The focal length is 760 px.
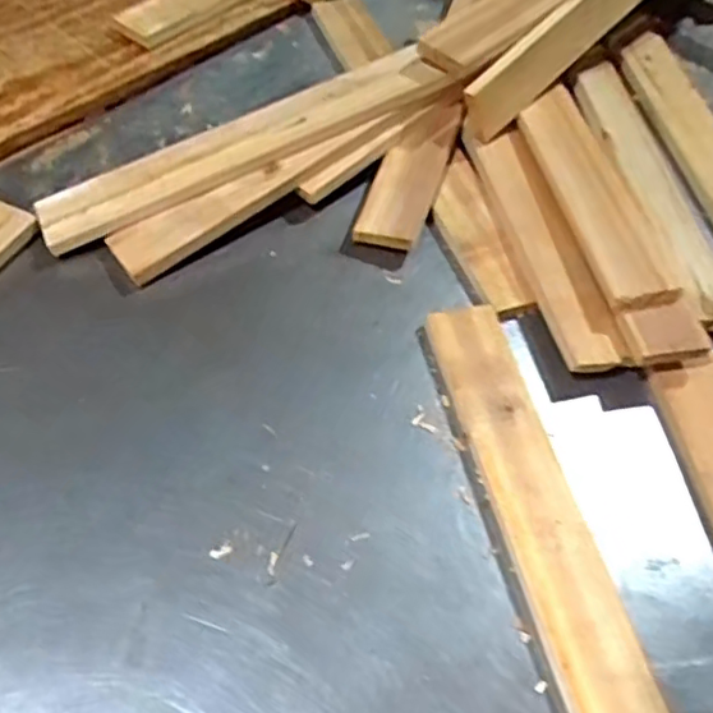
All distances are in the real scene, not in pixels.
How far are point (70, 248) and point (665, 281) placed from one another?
1.689ft

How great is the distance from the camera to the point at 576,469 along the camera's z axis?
22.96 inches

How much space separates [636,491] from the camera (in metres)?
0.577

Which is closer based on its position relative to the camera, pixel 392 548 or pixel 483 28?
pixel 392 548

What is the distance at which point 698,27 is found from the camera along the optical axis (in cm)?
92.4

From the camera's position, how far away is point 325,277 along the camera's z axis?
0.686 metres

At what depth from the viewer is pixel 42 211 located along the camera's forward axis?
681mm

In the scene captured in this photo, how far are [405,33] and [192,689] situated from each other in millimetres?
808

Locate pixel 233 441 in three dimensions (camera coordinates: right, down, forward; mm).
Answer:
(-96, 66, 591)

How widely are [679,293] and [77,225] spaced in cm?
51.7

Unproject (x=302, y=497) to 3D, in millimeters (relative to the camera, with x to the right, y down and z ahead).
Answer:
(-40, 105, 566)

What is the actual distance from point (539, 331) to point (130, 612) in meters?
0.388

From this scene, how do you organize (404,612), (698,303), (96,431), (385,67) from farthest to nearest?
(385,67)
(698,303)
(96,431)
(404,612)

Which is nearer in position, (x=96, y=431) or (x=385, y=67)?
(x=96, y=431)

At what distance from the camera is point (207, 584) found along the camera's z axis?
1.714 feet

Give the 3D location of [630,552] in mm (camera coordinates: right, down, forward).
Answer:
(199, 142, 551)

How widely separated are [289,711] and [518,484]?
0.728 ft

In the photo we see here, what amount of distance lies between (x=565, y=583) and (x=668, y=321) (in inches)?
9.14

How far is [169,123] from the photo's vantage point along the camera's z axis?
79.6cm

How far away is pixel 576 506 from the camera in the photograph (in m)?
0.558

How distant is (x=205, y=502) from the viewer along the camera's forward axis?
55.9cm

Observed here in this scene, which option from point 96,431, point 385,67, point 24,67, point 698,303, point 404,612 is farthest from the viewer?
point 24,67

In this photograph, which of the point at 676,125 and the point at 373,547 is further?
the point at 676,125
